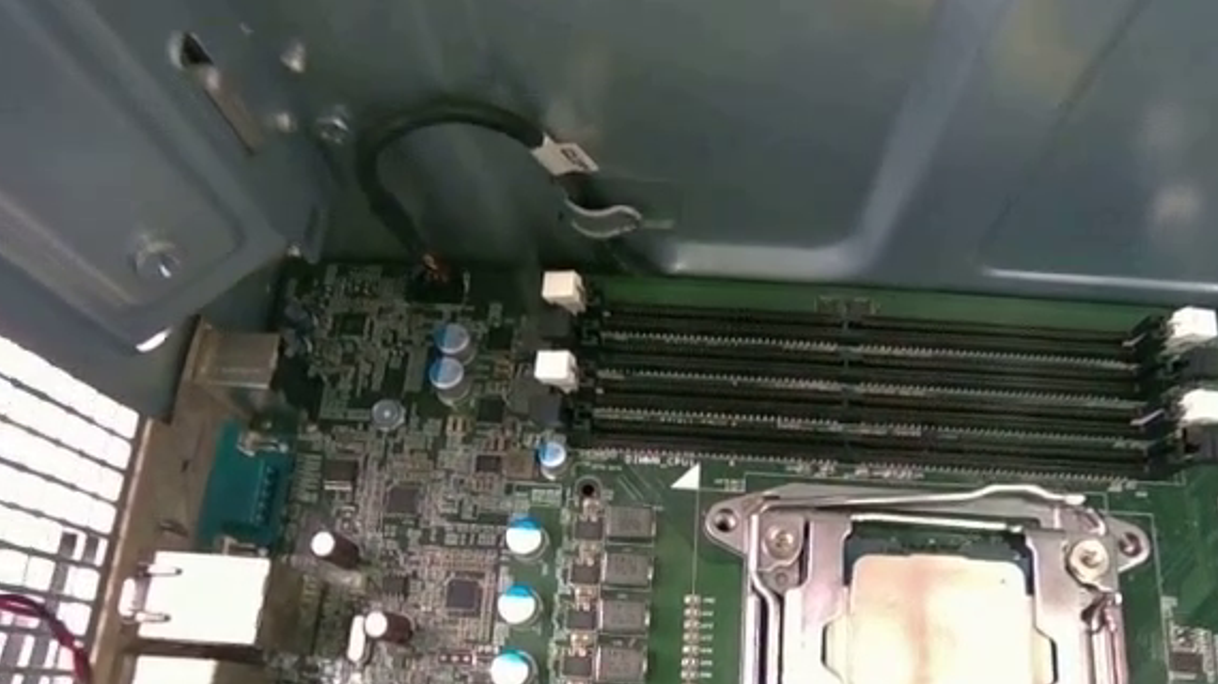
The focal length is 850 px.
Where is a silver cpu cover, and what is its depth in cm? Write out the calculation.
Location: (969, 676)
Edge pixels: (742, 666), (1125, 666)
Size in pixels = 1125 - 742 = 383 px
Actual size: about 8.3 cm
Distance = focal length * actual size / size in pixels = 850 * 8.3 / 383 = 18.4 cm
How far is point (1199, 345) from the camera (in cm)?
19.7
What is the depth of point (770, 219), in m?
0.20
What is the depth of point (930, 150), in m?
0.17
